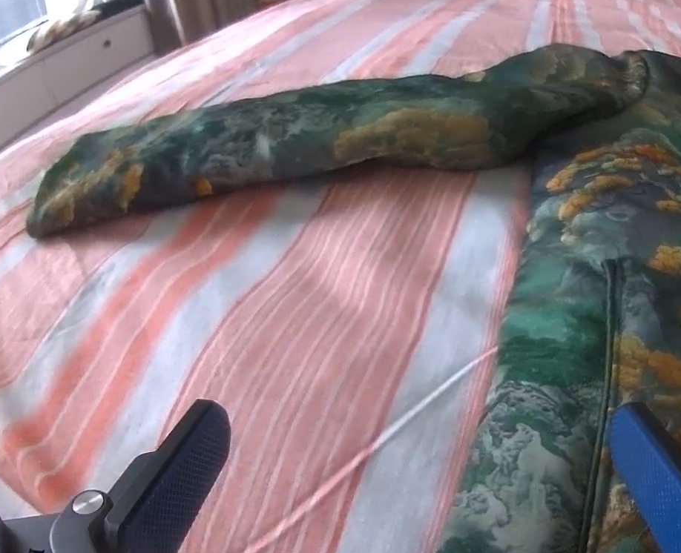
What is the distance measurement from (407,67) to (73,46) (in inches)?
70.92

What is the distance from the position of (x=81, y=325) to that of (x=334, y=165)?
0.584ft

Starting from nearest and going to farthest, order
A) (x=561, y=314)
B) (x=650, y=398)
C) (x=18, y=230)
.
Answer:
(x=650, y=398) → (x=561, y=314) → (x=18, y=230)

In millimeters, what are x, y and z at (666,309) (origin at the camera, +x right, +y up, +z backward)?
(117, -12, -136)

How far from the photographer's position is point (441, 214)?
252mm

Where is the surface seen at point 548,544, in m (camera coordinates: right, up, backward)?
(0.051, -0.071, -0.097)

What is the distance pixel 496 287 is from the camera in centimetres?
20.5

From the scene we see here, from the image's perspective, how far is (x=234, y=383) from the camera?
0.189 meters

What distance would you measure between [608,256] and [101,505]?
7.19 inches

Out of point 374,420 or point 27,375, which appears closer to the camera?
point 374,420

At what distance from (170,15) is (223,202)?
202.6 centimetres

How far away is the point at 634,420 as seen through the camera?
8.8cm

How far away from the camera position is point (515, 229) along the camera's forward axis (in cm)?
23.2

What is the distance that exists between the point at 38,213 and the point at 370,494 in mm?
324

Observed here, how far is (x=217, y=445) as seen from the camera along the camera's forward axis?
0.106m

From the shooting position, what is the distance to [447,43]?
1.717 ft

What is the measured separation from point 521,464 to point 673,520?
0.055 meters

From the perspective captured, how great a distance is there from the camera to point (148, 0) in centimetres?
175.9

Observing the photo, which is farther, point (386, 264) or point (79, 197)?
point (79, 197)

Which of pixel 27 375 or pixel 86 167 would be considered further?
pixel 86 167

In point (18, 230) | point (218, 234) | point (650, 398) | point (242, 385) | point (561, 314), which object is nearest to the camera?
point (650, 398)

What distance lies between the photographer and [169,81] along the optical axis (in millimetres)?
561

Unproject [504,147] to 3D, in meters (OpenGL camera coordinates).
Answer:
(0.098, 0.080, -0.263)
